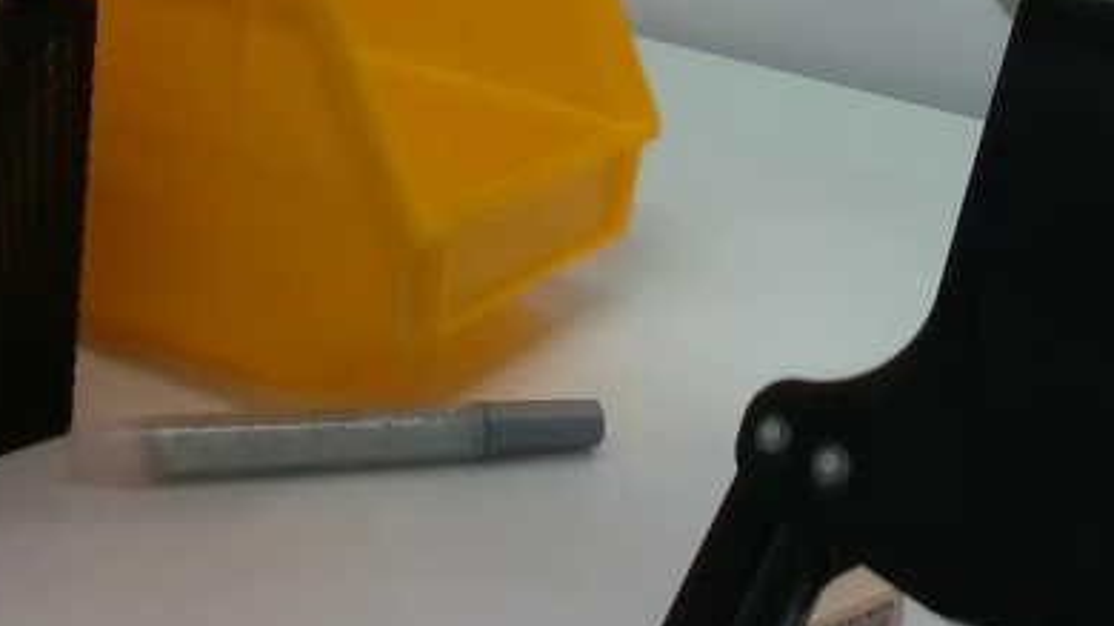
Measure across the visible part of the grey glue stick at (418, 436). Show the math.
Actual size ~ 12.9 cm
Endpoints: (75, 457), (605, 425)
Size in the image = sqrt((605 - 75)**2 + (457 - 425)**2) = 531 px
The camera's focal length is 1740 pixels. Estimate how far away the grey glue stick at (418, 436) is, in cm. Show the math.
Depth = focal length * actual size / size in the image = 1740 * 12.9 / 531 = 42.3 cm
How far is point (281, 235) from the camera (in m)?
0.444
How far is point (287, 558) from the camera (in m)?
0.387
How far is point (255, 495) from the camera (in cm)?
41.1
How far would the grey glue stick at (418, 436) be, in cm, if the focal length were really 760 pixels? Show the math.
Depth = focal length * actual size / size in the image = 760 * 12.9 / 531 = 18.5 cm
